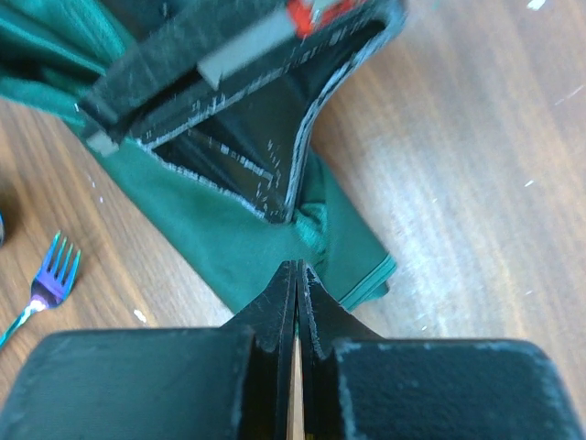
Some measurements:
> Is point (341, 49) less than 5.5 centimetres away from where the picture was taken?
no
> Estimate how far from the lens point (253, 268) is. Tell me briefly.
Roughly 19.4 centimetres from the viewpoint.
> For this image, determine the depth of point (70, 164). Tell me briefly.
Roughly 21.3 centimetres.
